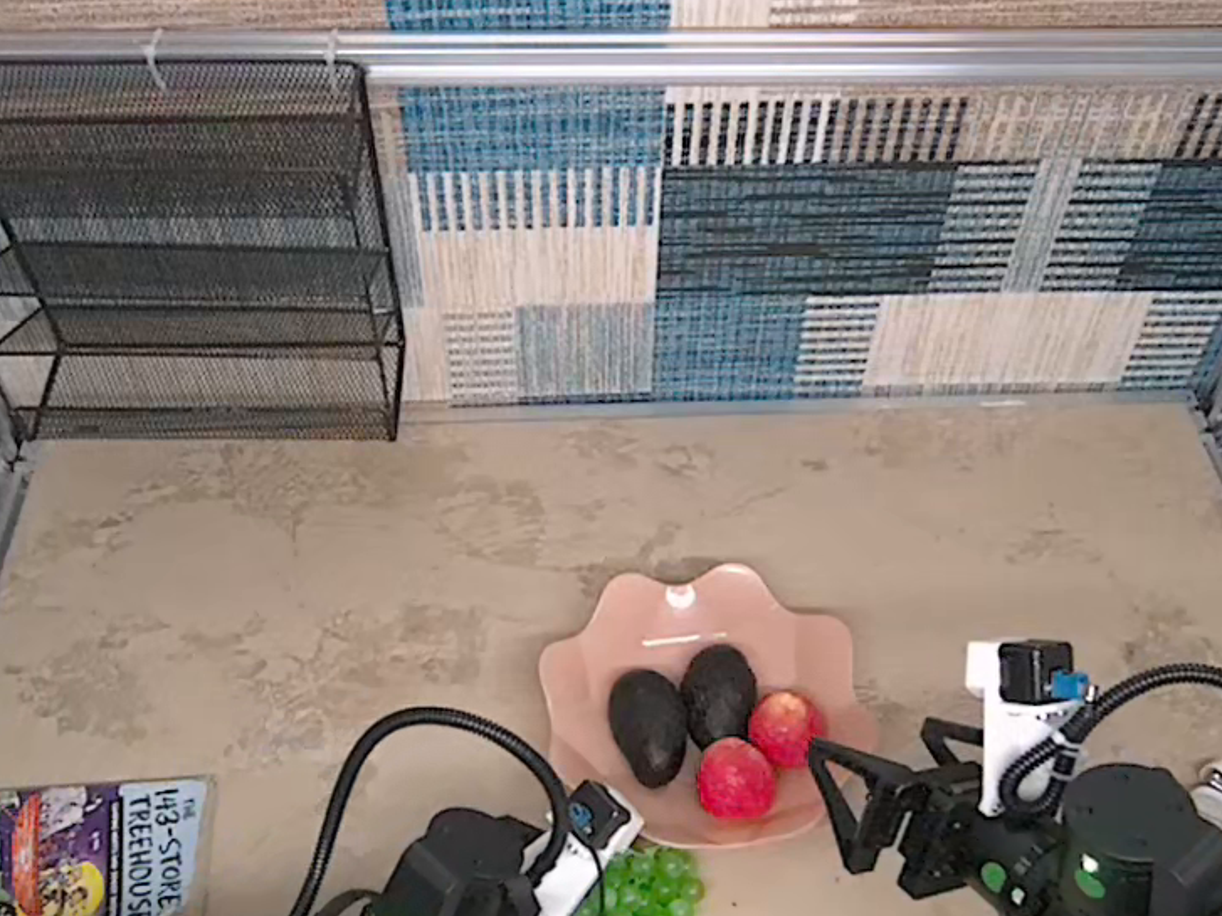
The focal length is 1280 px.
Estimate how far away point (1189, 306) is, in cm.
119.6
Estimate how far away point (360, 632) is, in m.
1.07
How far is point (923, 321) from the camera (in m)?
1.21
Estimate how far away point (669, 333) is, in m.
1.22
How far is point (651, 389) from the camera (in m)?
1.26
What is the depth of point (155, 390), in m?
1.26
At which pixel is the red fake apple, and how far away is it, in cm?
(735, 782), 90.7 cm
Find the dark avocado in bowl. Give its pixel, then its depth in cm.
(720, 684), 97.0 cm
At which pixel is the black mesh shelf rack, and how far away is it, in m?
(140, 251), 1.129 m
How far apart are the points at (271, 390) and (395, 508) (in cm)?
19.8
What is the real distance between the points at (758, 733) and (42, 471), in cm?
71.7
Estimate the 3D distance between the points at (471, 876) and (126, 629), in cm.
52.5
